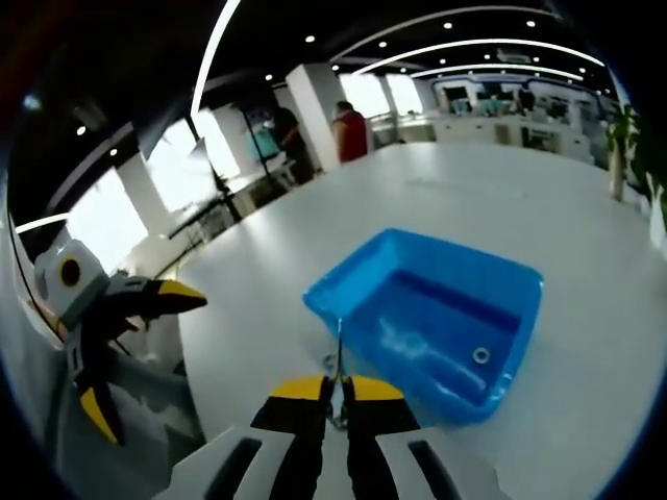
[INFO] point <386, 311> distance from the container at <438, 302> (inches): 2.1
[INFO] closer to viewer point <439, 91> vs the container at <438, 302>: container at <438, 302>
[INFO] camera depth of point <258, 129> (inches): 62.5
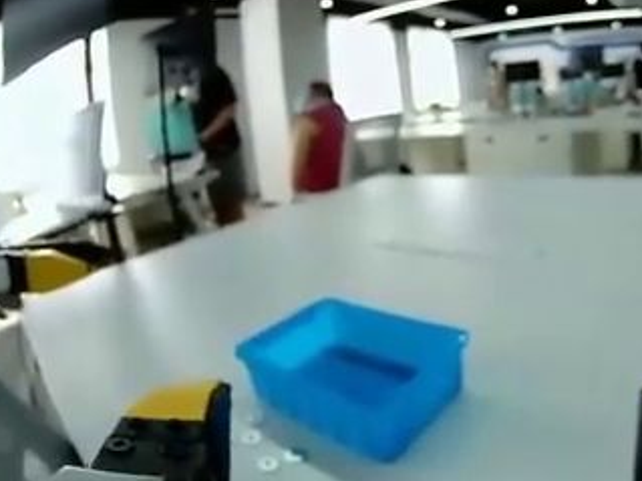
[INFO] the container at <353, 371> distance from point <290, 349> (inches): 2.5
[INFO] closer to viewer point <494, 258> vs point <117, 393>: point <117, 393>
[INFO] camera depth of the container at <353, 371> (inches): 15.4
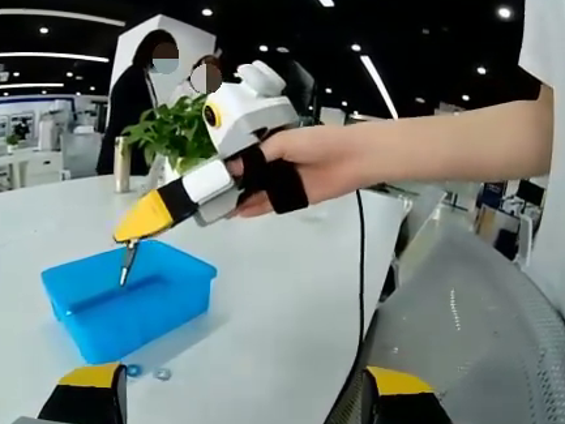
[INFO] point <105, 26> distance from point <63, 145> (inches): 78.6
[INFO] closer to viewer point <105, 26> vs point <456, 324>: point <456, 324>
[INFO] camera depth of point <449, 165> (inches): 8.1
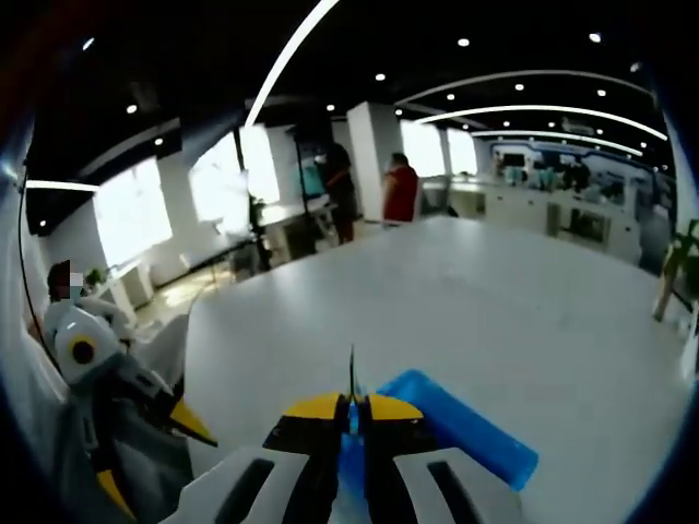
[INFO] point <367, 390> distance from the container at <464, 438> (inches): 5.4
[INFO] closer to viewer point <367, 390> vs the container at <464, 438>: container at <464, 438>
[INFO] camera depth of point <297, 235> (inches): 105.7
